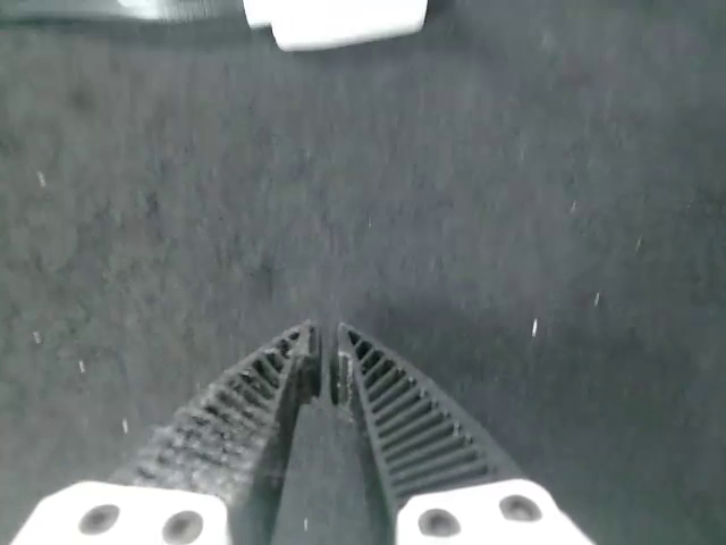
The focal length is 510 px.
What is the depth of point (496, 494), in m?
0.080
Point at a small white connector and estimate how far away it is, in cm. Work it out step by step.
Pixel: (303, 25)
Edge pixels: (250, 25), (422, 25)
Size in the image = 422 - 250 = 172 px
Physical size: about 5.5 cm
Depth = focal length * physical size / size in the image = 510 * 5.5 / 172 = 16.3 cm
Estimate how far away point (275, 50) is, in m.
0.165
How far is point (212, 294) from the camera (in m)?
0.151
